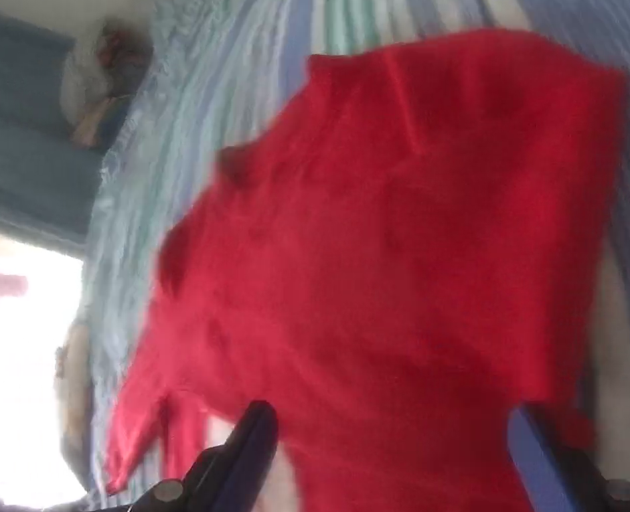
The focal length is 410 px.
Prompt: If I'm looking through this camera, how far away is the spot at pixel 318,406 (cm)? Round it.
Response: approximately 18 centimeters

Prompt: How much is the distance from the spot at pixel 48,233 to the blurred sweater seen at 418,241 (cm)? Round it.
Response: approximately 207 centimeters

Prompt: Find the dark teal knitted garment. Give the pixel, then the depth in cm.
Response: not in the image

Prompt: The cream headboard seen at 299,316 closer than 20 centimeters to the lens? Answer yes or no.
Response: not found

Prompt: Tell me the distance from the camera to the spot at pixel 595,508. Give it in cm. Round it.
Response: approximately 5 centimeters

